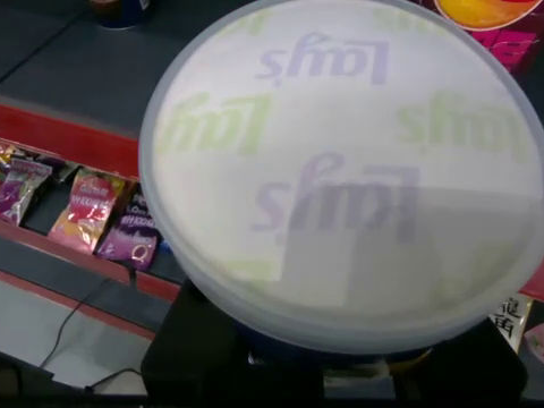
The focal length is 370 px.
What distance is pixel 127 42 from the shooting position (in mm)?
409

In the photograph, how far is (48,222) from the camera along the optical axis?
2.540ft

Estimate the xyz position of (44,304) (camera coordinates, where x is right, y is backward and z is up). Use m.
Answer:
(-0.723, -1.195, -0.320)

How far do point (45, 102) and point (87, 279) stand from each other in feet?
2.992

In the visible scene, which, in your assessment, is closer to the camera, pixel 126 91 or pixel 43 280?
pixel 126 91

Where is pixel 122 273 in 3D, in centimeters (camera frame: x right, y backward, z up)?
(-28.6, -71.9, -13.5)

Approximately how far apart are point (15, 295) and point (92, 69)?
3.720 feet

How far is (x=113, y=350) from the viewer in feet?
3.693

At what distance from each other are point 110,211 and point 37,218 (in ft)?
0.552

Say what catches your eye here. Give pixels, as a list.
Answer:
- translucent white plastic lid [345, 169]

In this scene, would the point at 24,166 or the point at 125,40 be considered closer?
the point at 125,40

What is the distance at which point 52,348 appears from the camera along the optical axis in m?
1.139

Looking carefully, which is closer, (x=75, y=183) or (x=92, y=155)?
(x=92, y=155)

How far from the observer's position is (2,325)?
1.177 metres

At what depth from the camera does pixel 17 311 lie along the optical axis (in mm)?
1193

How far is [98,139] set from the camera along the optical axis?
0.336 m

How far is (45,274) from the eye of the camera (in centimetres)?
115.8

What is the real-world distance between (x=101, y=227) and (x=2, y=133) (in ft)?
1.277
